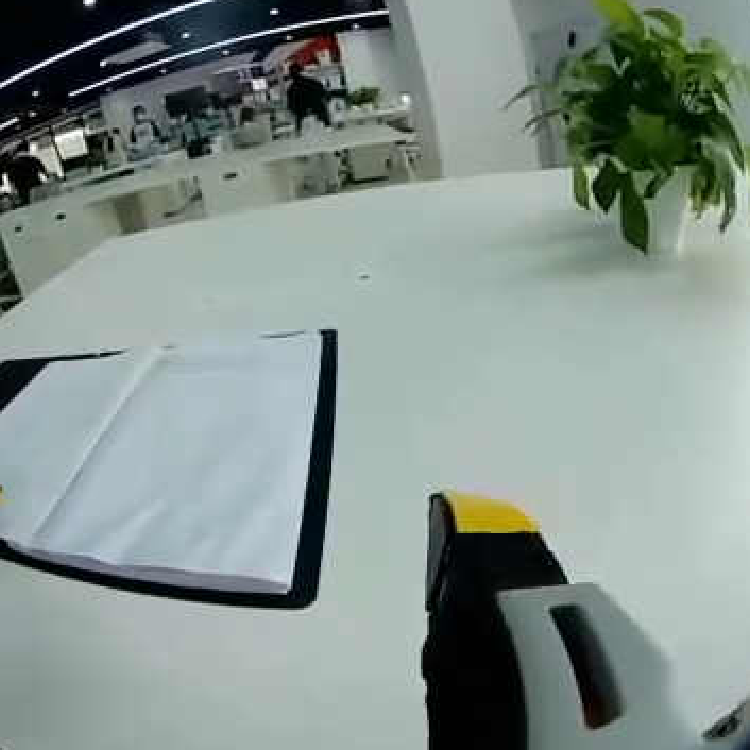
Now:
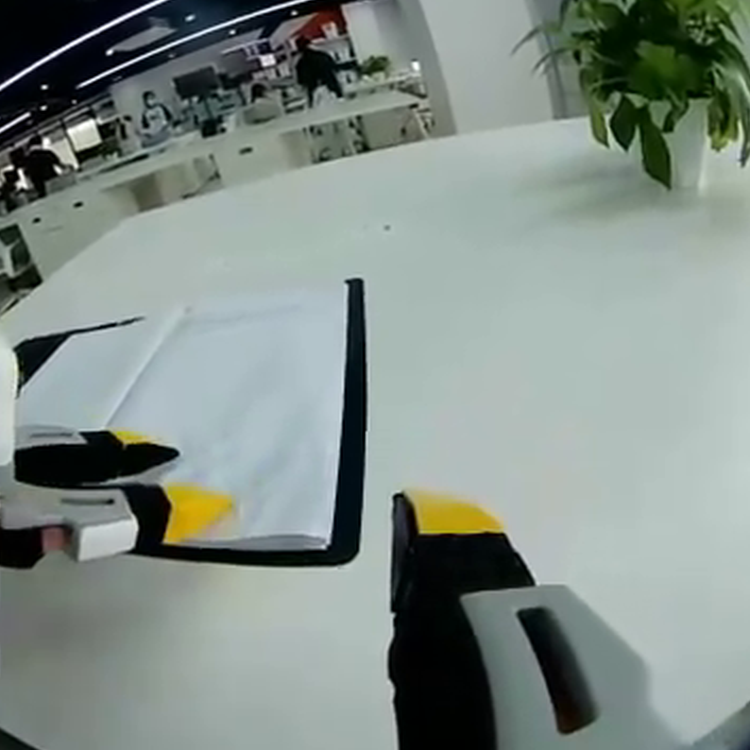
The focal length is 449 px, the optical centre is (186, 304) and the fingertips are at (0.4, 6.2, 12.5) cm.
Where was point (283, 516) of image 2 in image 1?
[248, 559]
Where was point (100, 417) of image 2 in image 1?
[79, 452]
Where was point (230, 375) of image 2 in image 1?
[204, 418]
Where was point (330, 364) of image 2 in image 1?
[299, 413]
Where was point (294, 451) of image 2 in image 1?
[260, 496]
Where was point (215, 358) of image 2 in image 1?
[190, 400]
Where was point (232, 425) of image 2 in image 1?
[203, 467]
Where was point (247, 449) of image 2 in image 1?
[216, 491]
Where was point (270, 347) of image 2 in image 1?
[244, 393]
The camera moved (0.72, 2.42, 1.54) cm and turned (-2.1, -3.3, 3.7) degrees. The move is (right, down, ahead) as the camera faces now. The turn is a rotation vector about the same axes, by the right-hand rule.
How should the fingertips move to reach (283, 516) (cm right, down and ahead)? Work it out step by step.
Match in image 1: (248, 559)
Lens distortion: too large to triangulate
Depth by eye: about 21.4 cm
Right of the camera: about 5.1 cm
Down from the camera: about 11.2 cm
From the fingertips = (right, down, depth) - fingertips = (5.1, 11.2, 21.4) - (0.4, 6.2, 12.5) = (4.7, 5.0, 8.9) cm
Between the fingers? no
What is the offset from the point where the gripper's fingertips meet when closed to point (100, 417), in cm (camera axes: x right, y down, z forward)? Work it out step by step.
Match in image 1: (79, 452)
Lens distortion: too large to triangulate
Depth by eye: about 37.0 cm
Right of the camera: about -7.3 cm
Down from the camera: about 9.7 cm
From the fingertips = (right, down, depth) - fingertips = (-7.3, 9.7, 37.0) - (0.4, 6.2, 12.5) = (-7.7, 3.5, 24.5) cm
Between the fingers? no
